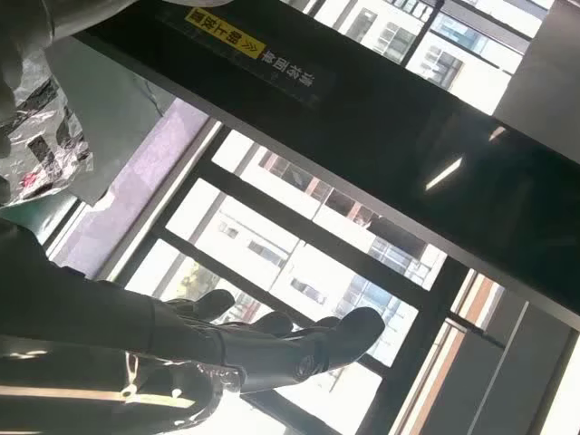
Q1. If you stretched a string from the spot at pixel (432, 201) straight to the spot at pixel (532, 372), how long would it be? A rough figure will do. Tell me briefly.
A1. I get 2.44 m.

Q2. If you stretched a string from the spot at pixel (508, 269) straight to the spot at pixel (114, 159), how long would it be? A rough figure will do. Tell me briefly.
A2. I get 0.64 m.

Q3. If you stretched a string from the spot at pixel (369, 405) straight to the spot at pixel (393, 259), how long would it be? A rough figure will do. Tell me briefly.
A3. I get 0.96 m.

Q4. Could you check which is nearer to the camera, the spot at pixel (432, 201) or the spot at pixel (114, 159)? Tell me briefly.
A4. The spot at pixel (432, 201) is closer to the camera.

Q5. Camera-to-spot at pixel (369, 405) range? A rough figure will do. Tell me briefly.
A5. About 2.46 m from the camera.

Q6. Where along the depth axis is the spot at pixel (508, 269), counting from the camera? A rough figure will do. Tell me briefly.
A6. Depth: 0.38 m.

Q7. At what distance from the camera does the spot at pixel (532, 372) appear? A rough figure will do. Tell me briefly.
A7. The spot at pixel (532, 372) sits about 2.27 m away.

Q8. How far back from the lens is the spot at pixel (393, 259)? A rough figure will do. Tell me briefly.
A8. Roughly 2.71 m.

